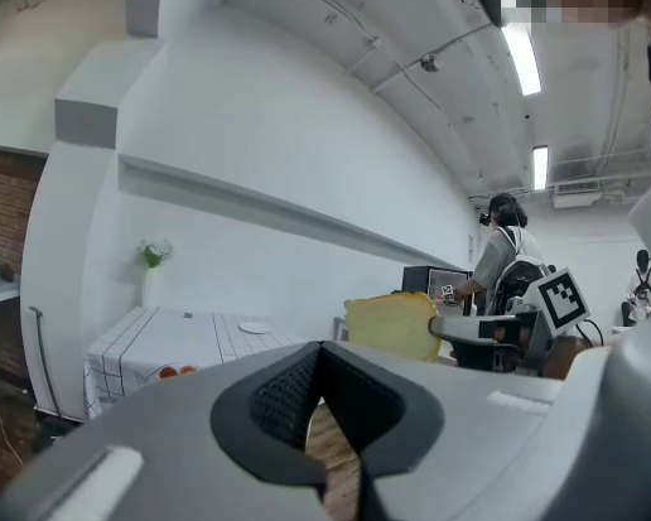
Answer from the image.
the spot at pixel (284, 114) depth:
1051 mm.
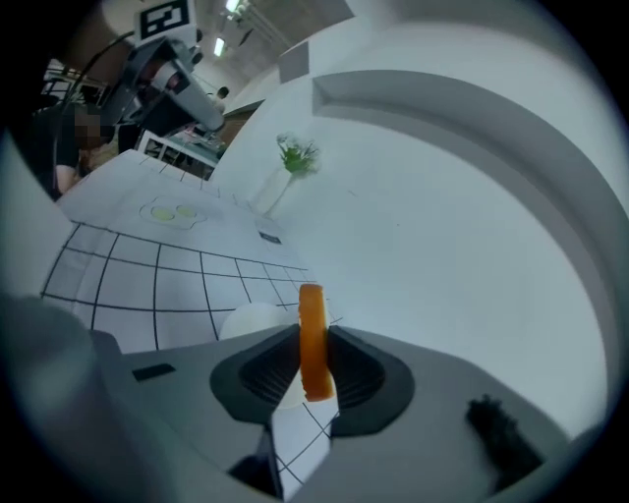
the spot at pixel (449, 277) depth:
271 mm.
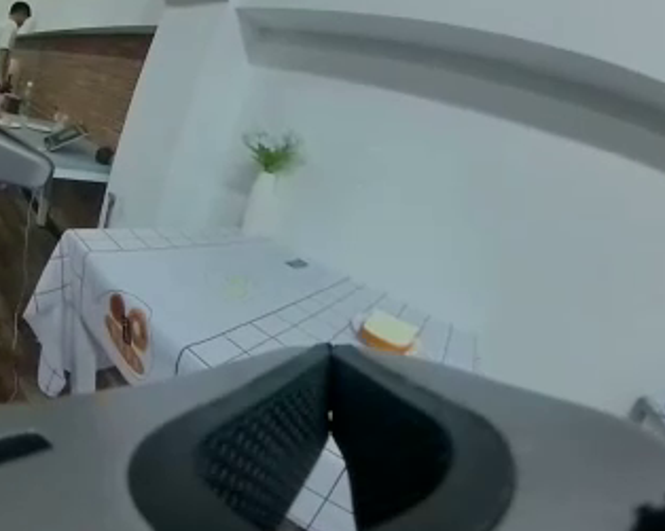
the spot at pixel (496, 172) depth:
748 mm.
